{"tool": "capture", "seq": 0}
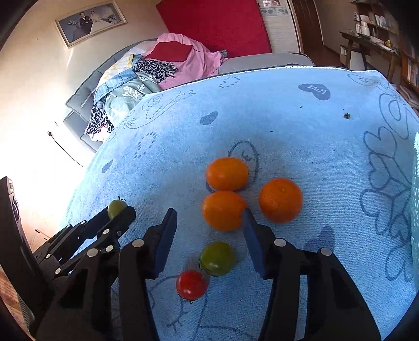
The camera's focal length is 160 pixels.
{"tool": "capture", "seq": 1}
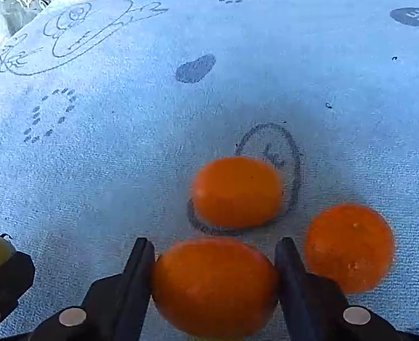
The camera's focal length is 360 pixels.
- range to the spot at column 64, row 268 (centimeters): 18.8
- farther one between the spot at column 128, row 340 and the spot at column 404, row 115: spot at column 404, row 115
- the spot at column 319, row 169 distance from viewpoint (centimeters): 19.7
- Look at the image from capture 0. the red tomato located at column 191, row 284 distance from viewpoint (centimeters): 10.6
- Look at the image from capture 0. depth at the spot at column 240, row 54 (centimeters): 223.2
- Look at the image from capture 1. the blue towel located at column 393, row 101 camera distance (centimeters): 21.5
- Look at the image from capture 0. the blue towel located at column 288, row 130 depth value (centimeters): 19.3
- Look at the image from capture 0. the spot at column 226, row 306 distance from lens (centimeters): 10.2
